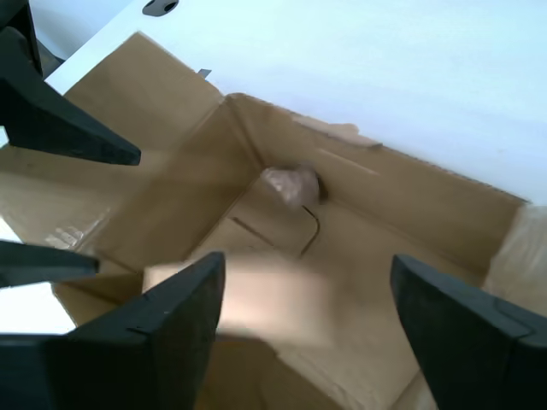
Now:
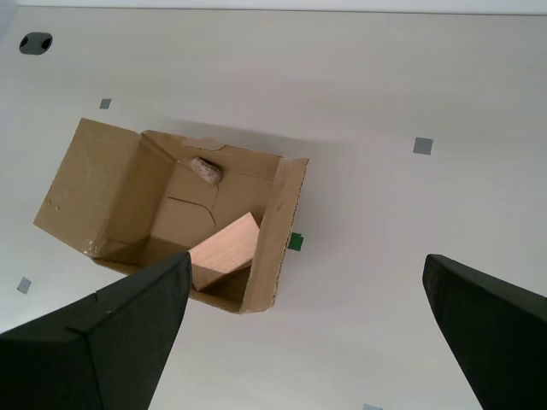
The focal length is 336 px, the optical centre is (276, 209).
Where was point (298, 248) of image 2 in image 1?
out of view
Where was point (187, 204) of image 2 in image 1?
[258, 240]
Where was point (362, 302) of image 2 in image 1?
out of view
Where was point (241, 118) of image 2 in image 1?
[391, 131]
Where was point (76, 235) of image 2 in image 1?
[41, 226]
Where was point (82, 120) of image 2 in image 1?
[136, 35]
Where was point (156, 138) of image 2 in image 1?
[248, 115]
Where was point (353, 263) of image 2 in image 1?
out of view
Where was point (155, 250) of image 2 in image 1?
hidden
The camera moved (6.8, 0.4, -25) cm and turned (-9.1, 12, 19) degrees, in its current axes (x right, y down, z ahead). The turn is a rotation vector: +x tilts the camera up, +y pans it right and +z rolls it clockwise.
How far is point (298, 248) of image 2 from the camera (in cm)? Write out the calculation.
Same point in image 1: out of view, so can't triangulate
Depth by eye: about 50.5 cm
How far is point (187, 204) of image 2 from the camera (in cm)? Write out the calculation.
Same point in image 1: (258, 240)
Lens distortion: small
Without the rotation = (258, 240) rotated by (9.1, -12, -19) degrees = (190, 204)
Shift in x = 190 - 187 = 3 px, too small to triangulate
Depth by eye: about 55.9 cm
